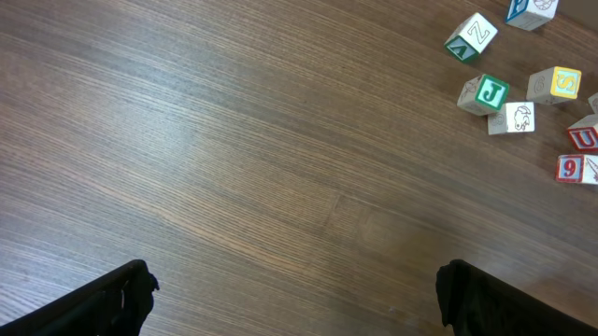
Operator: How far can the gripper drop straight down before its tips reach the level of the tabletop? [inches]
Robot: 8.9 inches
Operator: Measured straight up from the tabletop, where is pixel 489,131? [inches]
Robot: 0.0 inches
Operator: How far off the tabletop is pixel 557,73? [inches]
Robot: 1.3 inches
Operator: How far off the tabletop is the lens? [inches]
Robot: 12.6 inches
